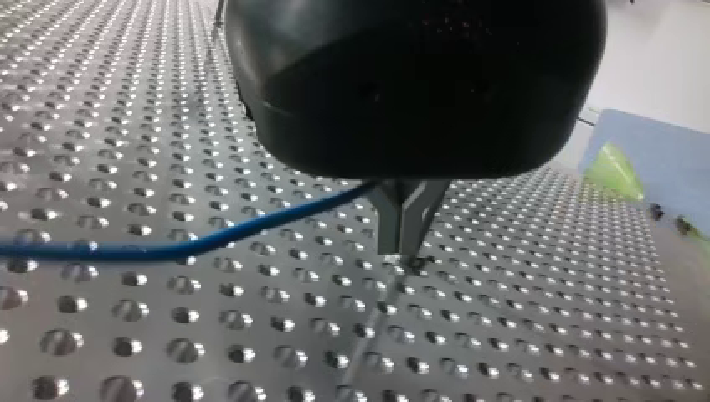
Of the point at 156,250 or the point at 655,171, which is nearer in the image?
the point at 156,250

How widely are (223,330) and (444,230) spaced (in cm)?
16.0

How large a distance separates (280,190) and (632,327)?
0.185 m

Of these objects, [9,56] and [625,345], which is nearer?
[625,345]

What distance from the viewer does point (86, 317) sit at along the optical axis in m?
0.129

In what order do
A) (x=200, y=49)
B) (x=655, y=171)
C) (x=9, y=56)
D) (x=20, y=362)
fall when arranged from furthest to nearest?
(x=655, y=171), (x=200, y=49), (x=9, y=56), (x=20, y=362)

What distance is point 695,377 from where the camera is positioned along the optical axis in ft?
0.743

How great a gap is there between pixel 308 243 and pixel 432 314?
57mm

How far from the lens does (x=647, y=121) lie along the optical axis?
0.983 metres

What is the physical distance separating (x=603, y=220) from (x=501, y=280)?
24.3 centimetres

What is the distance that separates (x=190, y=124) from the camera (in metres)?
0.279

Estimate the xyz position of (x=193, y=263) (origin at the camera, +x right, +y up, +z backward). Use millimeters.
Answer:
(-54, -15, -166)

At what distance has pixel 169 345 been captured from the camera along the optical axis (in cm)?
13.0

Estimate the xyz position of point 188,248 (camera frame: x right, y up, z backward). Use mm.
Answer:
(-57, -11, -169)

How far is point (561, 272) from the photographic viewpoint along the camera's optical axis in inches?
11.29

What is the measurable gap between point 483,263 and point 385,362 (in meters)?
0.114

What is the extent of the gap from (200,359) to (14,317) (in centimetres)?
4.4

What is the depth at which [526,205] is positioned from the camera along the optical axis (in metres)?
0.391

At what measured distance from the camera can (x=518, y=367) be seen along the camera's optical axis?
0.594ft

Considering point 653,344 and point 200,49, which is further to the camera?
point 200,49

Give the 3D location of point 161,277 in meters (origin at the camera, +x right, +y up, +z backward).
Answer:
(-0.060, -0.018, -0.154)

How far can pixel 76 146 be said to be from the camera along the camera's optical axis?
210mm

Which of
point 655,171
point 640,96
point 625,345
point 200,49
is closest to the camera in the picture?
point 625,345
